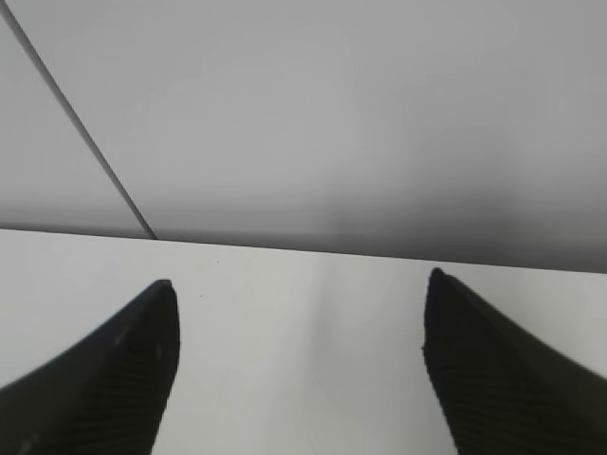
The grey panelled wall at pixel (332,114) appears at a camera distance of twenty-four centimetres.
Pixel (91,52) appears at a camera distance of twenty-three centimetres.
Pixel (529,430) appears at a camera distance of seven centimetres.
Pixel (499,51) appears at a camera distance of twenty centimetres.
